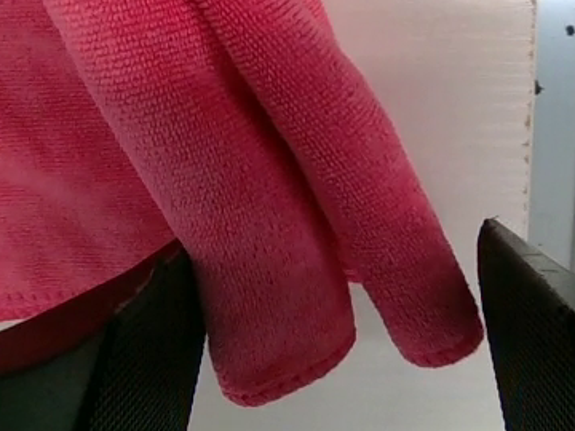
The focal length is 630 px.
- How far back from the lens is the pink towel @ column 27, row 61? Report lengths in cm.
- 15.9 cm
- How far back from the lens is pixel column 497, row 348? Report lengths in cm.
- 13.3 cm
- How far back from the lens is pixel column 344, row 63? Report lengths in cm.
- 11.6 cm
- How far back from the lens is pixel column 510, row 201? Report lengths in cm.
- 17.2 cm
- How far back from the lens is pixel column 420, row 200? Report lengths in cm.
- 12.6 cm
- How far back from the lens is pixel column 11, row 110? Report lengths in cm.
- 16.5 cm
